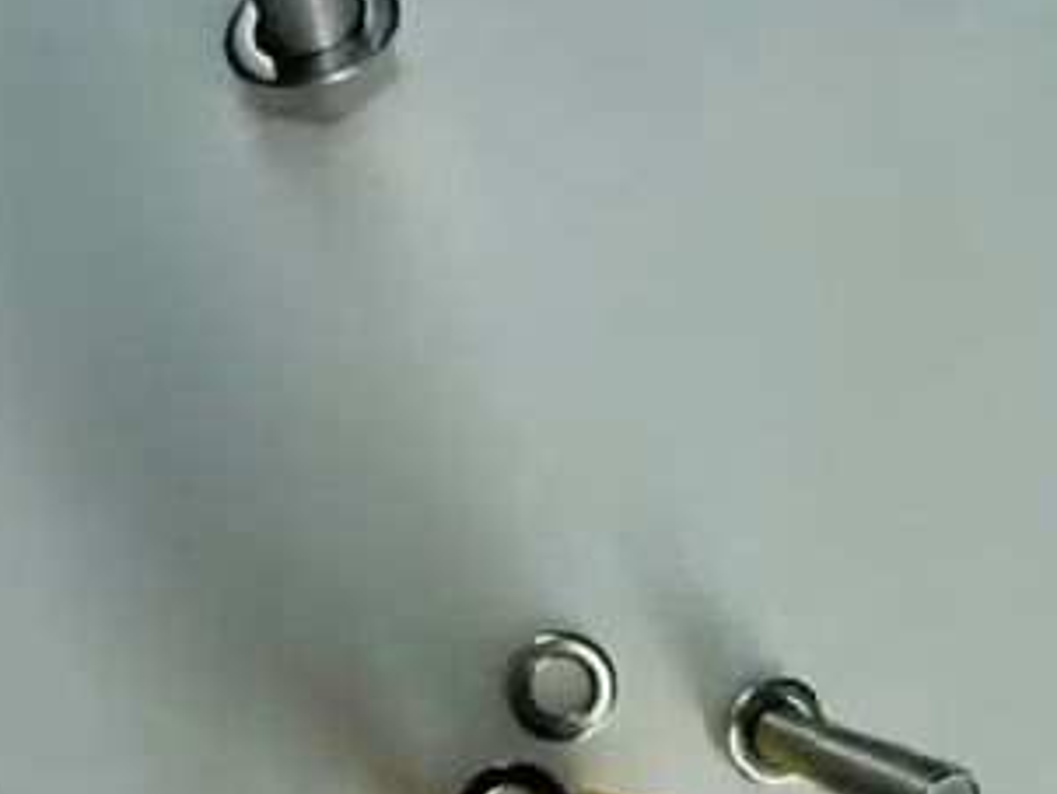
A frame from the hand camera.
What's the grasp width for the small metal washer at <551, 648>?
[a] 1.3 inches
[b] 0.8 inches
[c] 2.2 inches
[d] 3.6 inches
[b]
